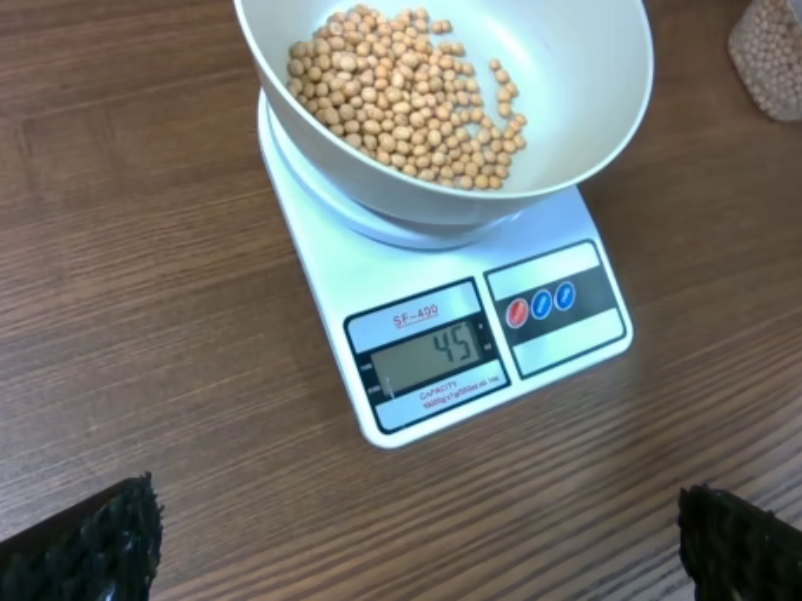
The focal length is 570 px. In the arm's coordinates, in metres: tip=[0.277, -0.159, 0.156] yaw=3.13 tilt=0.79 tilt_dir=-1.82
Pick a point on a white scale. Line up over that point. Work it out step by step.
White scale: at (473, 311)
Where the gripper would land: (343, 499)
Error right in the image ≈ 0.055 m
Error up in the image ≈ 0.085 m
Image right, in the arm's axes = (cos(yaw), sin(yaw)) = (cos(3.13), sin(3.13)) = (-1.000, 0.012)
Image up, in the arm's axes = (-sin(yaw), cos(yaw)) = (-0.012, -1.000)
Move = error right × image right + error up × image up = 0.055 × (-1.000, 0.012) + 0.085 × (-0.012, -1.000) = (-0.056, -0.084) m
New position = tip + move = (0.277, -0.159) + (-0.056, -0.084) = (0.221, -0.243) m
Length of the move = √((-0.056)² + (-0.084)²) = 0.101 m
Lined up before the move (within 0.02 m)? 0.101 ≥ 0.02, so no
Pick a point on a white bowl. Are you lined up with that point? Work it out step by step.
White bowl: at (568, 44)
Where the gripper would land: (343, 499)
Error right in the image ≈ 0.090 m
Error up in the image ≈ 0.206 m
Image right, in the arm's axes = (cos(yaw), sin(yaw)) = (cos(3.13), sin(3.13)) = (-1.000, 0.012)
Image up, in the arm's axes = (-sin(yaw), cos(yaw)) = (-0.012, -1.000)
Move = error right × image right + error up × image up = 0.090 × (-1.000, 0.012) + 0.206 × (-0.012, -1.000) = (-0.092, -0.205) m
New position = tip + move = (0.277, -0.159) + (-0.092, -0.205) = (0.185, -0.364) m
Length of the move = √((-0.092)² + (-0.205)²) = 0.225 m
Lined up (within 0.02 m)? 0.225 ≥ 0.02, so no
